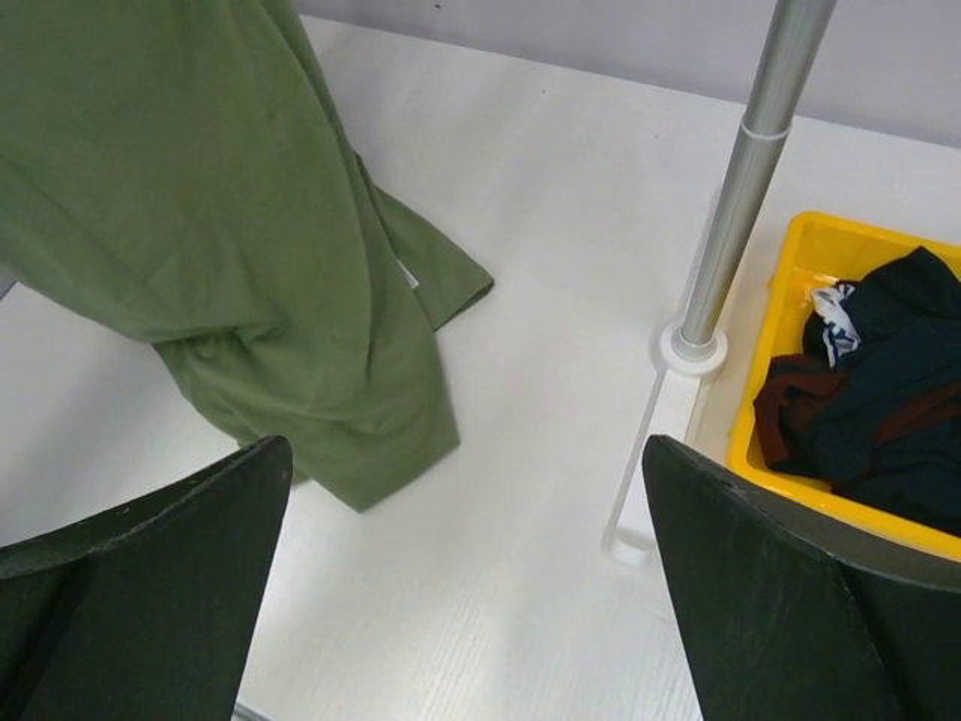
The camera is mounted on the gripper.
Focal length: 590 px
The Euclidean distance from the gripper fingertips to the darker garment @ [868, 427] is 39 cm.
